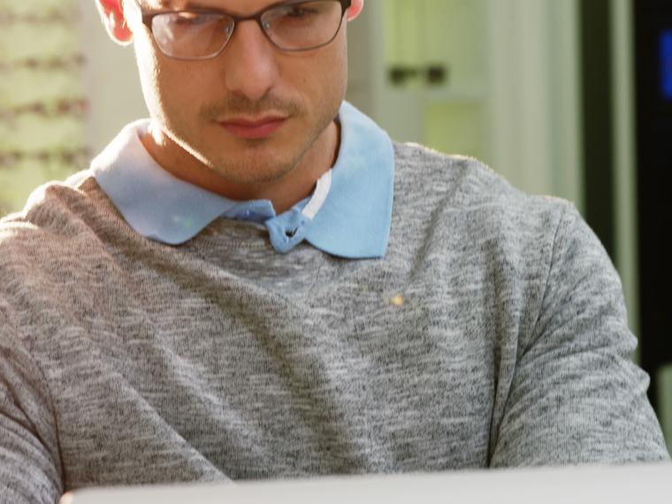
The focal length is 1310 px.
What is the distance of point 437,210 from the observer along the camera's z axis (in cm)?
143

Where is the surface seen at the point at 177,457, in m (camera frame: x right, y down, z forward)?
(-0.15, 0.20, 1.26)

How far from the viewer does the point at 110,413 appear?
1.26m

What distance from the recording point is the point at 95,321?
4.22 ft

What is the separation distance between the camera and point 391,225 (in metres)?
1.42

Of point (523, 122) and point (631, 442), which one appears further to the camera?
point (523, 122)

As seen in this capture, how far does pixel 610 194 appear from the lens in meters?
3.86

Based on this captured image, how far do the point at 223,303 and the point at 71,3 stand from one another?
7.50 ft

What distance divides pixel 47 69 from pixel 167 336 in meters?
2.34

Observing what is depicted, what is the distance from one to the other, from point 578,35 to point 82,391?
2.89 metres

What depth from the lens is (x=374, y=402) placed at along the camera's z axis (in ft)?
4.30

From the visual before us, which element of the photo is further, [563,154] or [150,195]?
[563,154]

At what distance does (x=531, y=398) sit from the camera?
4.33 ft

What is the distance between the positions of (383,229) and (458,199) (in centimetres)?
10

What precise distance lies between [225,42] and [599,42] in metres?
2.70

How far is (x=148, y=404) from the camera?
1.27m

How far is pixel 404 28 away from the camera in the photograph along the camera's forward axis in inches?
152

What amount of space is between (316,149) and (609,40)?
2519 mm

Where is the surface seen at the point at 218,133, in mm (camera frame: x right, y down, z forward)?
(-117, -119, 1307)

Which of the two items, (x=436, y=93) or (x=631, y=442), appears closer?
(x=631, y=442)

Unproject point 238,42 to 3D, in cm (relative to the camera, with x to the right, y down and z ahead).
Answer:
(-10, -21, 128)
